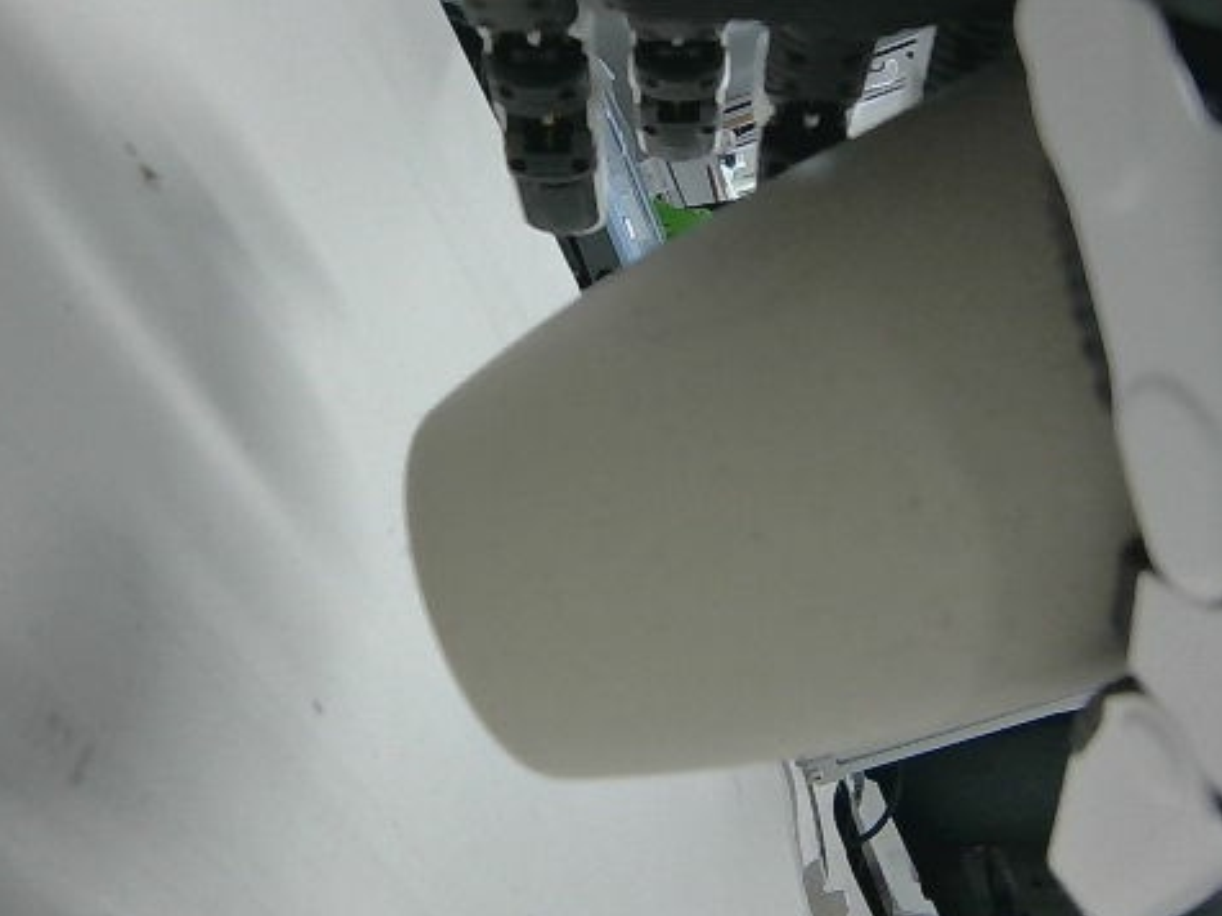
Q1. How wide does the cup measure? Report lengths in millimeters.
A1. 71 mm

Q2. depth of the cup
Report lengths in millimeters.
A2. 110 mm

